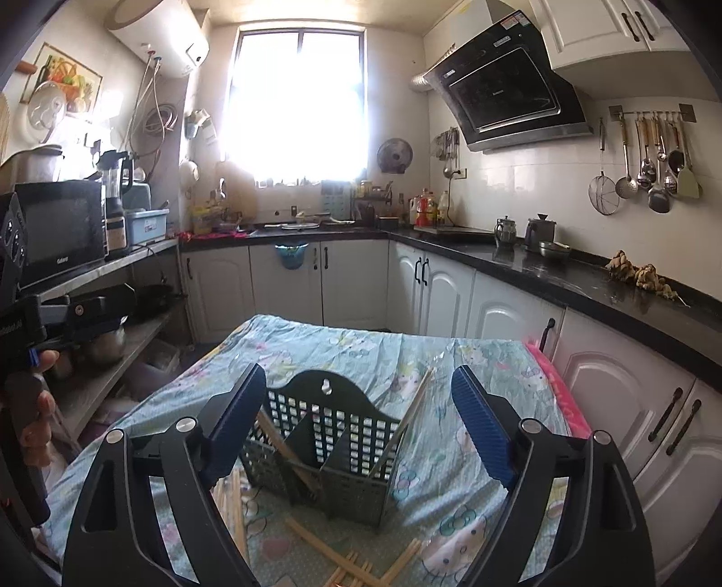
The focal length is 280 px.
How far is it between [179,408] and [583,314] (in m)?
0.831

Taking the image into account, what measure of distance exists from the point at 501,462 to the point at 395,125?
2369 mm

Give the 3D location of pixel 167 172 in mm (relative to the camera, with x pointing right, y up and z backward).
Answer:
(-1266, 819, -1372)

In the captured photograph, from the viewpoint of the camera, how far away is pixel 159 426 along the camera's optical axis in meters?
0.334

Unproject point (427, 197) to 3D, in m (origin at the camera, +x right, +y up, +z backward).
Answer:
(0.472, 0.682, -1.783)

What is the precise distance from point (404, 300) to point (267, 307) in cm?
79.2

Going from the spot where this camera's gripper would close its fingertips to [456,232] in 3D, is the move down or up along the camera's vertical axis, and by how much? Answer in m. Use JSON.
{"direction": "up", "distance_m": 0.335}

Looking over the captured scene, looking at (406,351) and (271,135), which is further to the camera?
(271,135)

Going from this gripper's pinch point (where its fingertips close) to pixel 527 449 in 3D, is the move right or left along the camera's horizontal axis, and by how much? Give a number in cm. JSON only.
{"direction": "right", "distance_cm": 4.9}

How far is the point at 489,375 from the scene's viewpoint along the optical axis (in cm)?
49.6

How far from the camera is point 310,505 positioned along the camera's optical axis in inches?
9.87

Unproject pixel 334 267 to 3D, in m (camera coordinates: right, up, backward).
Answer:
(-0.141, 0.169, -1.599)

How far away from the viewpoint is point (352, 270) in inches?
64.20

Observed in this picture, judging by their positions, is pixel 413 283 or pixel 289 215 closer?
pixel 413 283

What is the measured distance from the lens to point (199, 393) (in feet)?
1.428

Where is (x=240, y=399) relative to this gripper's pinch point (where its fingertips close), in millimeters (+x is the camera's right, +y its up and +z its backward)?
(-44, -1, 40)

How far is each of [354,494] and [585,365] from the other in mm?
577

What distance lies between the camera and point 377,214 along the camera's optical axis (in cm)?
200.6

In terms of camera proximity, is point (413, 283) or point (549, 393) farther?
point (413, 283)

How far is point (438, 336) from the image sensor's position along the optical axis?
117.4 cm

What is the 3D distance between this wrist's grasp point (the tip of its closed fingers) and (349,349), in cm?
50.1

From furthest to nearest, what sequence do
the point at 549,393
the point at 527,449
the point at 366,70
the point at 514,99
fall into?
1. the point at 366,70
2. the point at 514,99
3. the point at 549,393
4. the point at 527,449

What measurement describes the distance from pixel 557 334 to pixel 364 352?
47.9cm

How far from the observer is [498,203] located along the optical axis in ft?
4.561

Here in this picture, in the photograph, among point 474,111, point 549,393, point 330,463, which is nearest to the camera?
point 330,463

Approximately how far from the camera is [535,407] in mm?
385

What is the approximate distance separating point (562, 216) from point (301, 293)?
144.3 centimetres
